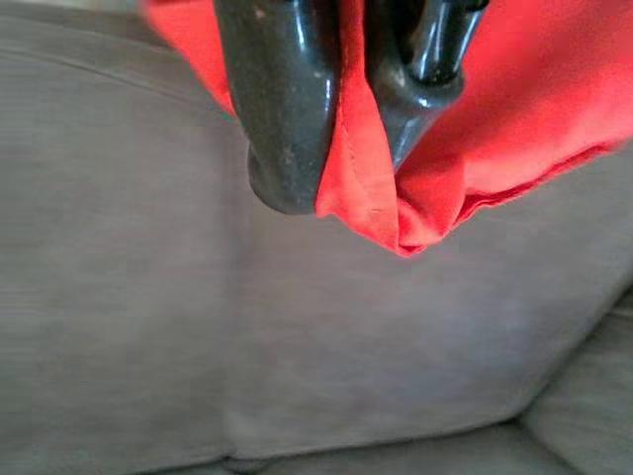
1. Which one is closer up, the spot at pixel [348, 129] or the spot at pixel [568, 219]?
It looks like the spot at pixel [348, 129] is nearer.
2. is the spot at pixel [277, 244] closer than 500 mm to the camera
yes
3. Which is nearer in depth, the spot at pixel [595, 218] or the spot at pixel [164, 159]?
The spot at pixel [164, 159], I think.
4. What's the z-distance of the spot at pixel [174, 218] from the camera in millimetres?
Close to 372 mm.
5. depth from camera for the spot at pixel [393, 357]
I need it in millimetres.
Roughly 493 mm from the viewpoint.
